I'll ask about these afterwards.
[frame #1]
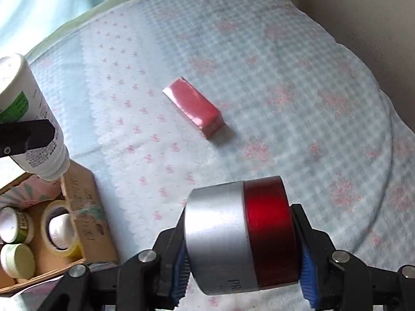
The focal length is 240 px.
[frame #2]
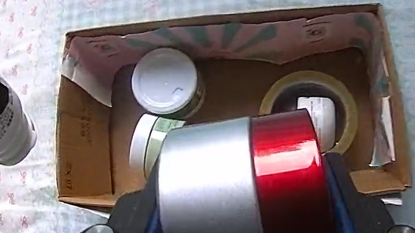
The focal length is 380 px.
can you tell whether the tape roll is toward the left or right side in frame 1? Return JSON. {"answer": "left"}
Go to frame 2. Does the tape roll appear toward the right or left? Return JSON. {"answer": "right"}
